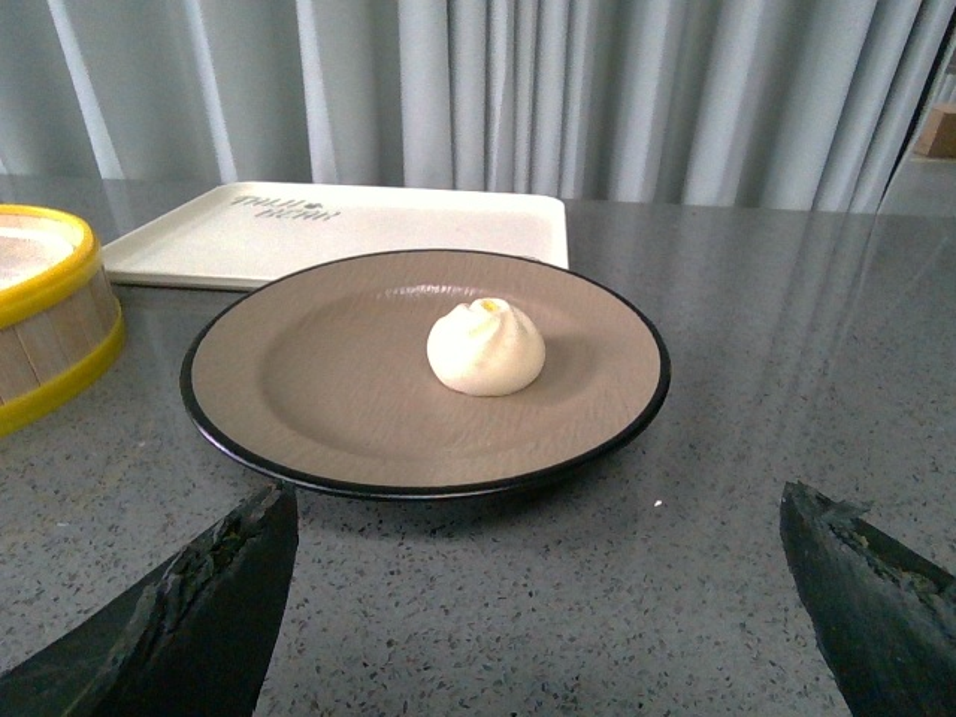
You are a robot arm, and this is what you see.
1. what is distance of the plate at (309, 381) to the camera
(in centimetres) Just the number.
29.3
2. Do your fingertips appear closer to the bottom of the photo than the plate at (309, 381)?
yes
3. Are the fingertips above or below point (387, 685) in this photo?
above
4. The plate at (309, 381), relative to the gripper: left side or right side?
left
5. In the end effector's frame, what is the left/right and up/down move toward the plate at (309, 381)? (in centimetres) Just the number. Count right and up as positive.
(-9.2, -8.4)
